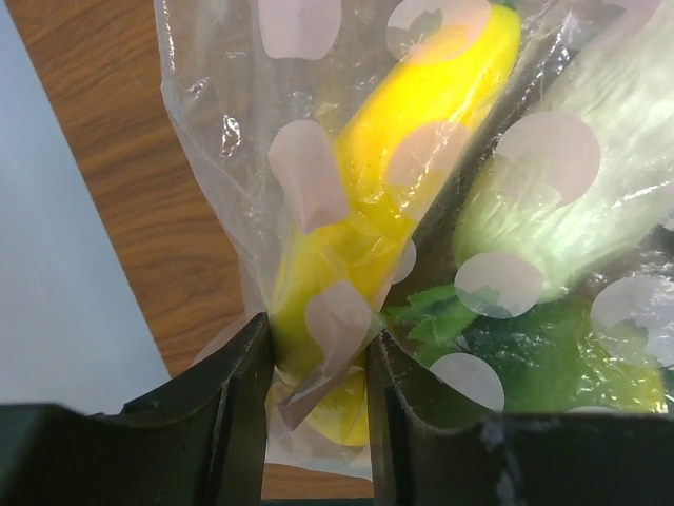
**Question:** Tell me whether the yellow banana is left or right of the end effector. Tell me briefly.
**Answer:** I'd say right.

